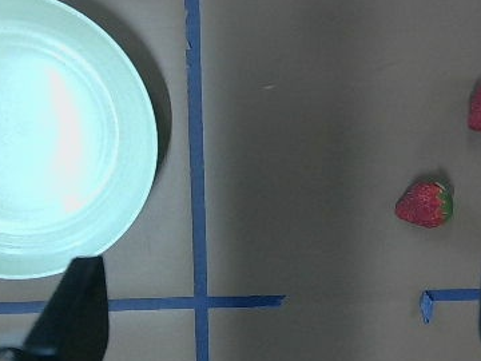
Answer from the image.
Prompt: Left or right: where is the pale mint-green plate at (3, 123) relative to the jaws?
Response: left

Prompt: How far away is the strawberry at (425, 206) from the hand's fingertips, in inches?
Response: 11.6 in

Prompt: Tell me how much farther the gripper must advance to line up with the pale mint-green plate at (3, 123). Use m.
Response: 0.269 m

